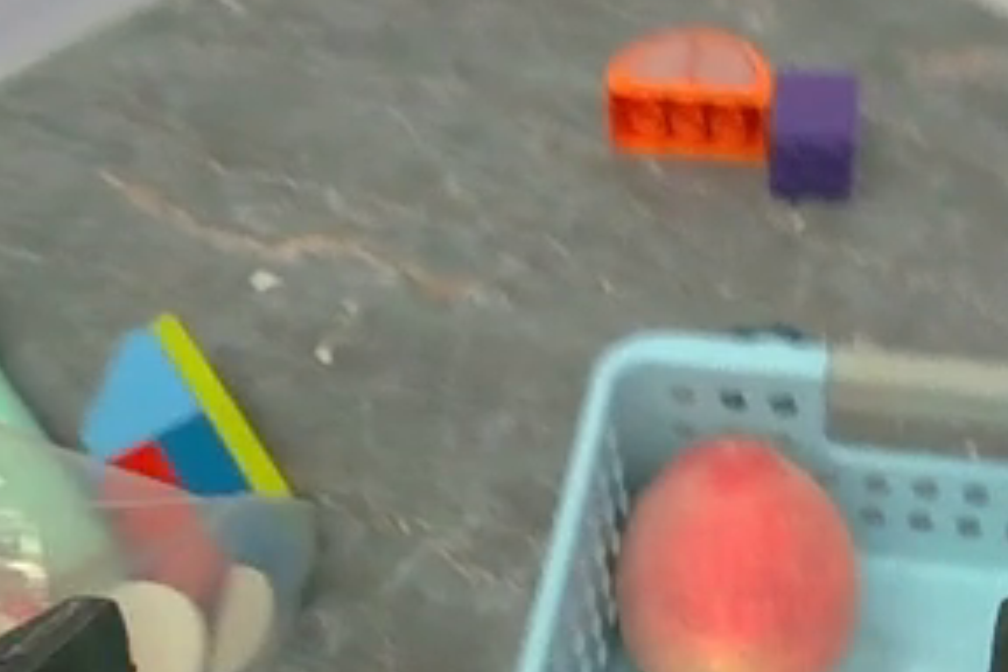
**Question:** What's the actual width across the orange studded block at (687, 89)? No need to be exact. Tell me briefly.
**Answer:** Somewhere near 65 millimetres.

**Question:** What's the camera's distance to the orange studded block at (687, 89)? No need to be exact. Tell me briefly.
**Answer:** About 582 millimetres from the camera.

